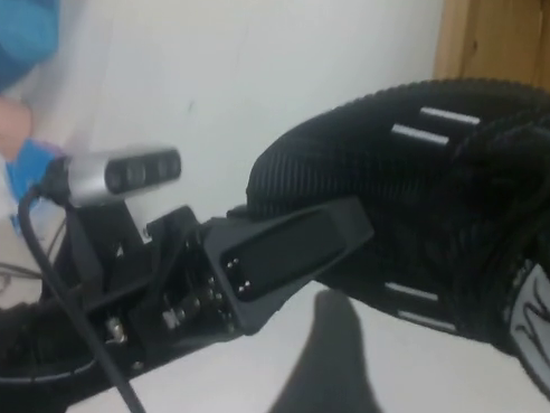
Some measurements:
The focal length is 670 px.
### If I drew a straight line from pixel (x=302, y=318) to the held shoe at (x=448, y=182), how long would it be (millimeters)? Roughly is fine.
Measured point to point, pixel (x=302, y=318) and the held shoe at (x=448, y=182) are 400 millimeters apart.

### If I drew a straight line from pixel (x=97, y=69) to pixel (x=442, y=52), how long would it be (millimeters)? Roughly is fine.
Measured point to point, pixel (x=97, y=69) and pixel (x=442, y=52) are 709 millimeters apart.

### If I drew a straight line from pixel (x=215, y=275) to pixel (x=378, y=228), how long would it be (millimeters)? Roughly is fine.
Measured point to point, pixel (x=215, y=275) and pixel (x=378, y=228) are 74 millimeters apart.

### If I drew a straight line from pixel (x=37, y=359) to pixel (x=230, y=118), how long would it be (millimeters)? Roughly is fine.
Measured point to point, pixel (x=37, y=359) and pixel (x=230, y=118) are 476 millimeters apart.

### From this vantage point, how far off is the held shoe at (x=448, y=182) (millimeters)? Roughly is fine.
From the lens, the held shoe at (x=448, y=182) is about 264 millimeters away.

